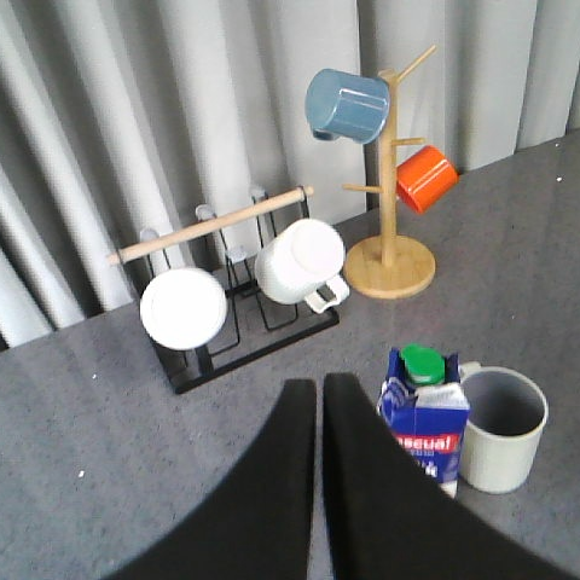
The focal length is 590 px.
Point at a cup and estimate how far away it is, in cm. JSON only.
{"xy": [509, 405], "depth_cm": 58.6}
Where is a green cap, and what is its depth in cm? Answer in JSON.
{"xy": [423, 361], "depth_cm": 46.6}
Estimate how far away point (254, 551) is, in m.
0.06
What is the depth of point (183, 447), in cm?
65.4
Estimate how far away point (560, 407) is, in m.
0.64
